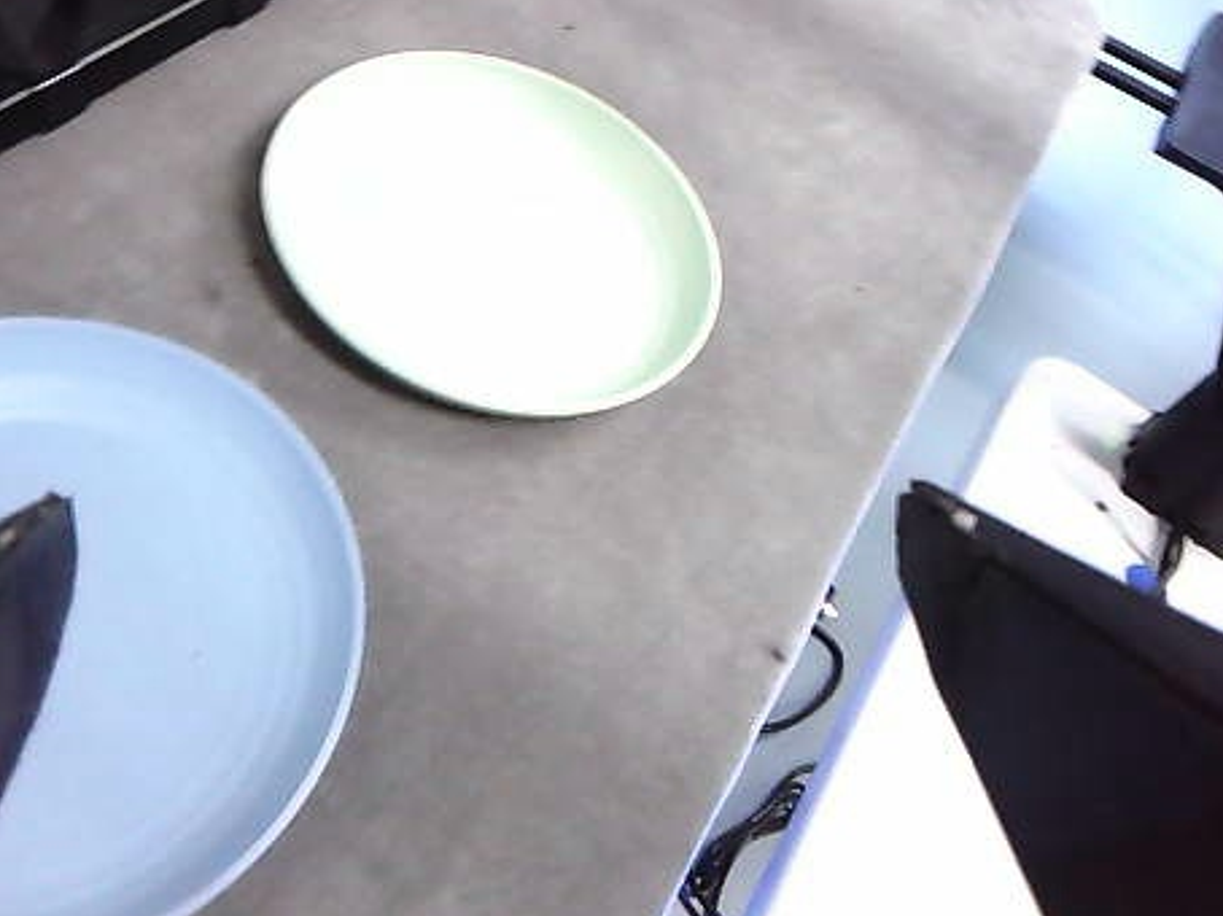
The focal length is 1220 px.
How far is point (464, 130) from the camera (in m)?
0.577
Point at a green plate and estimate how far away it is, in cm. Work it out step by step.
Pixel: (491, 233)
Endpoints: (273, 128), (704, 344)
Size in the image = sqrt((704 - 273)**2 + (344 - 128)**2) = 482 px
True size ~ 20.2 cm
Distance from the camera = focal length * true size / size in the image = 1220 * 20.2 / 482 = 51.1 cm
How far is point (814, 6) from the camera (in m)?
0.739
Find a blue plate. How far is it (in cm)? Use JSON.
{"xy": [187, 604], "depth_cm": 39.4}
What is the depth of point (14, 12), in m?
0.509
